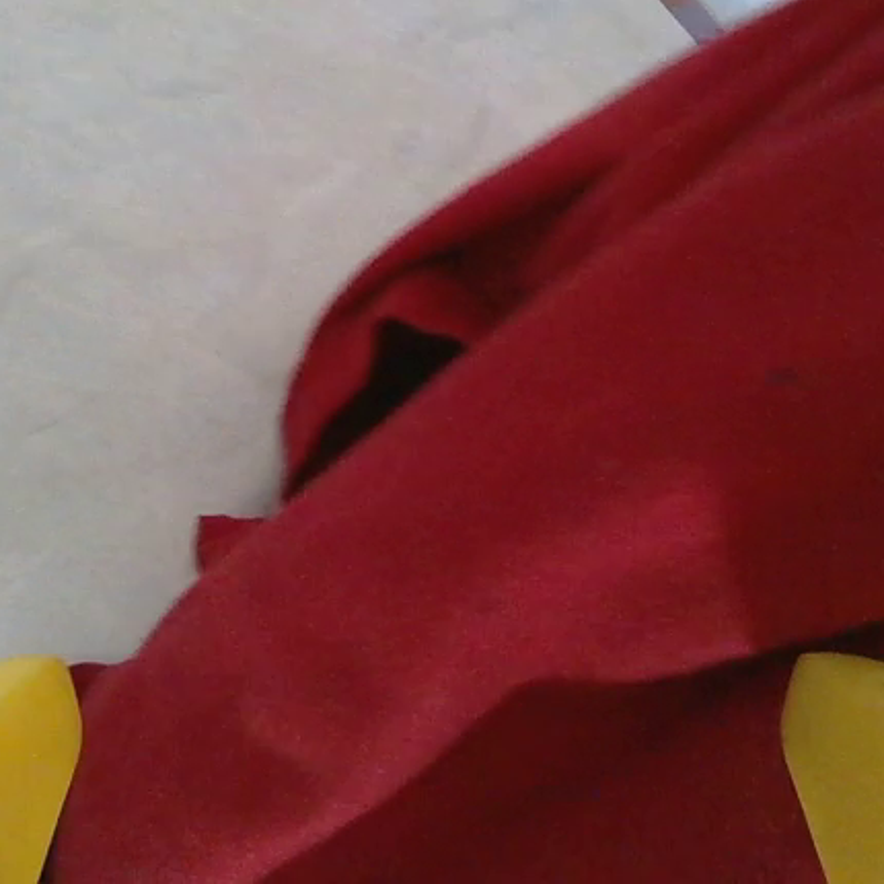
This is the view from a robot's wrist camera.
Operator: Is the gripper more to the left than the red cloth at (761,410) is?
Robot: Yes
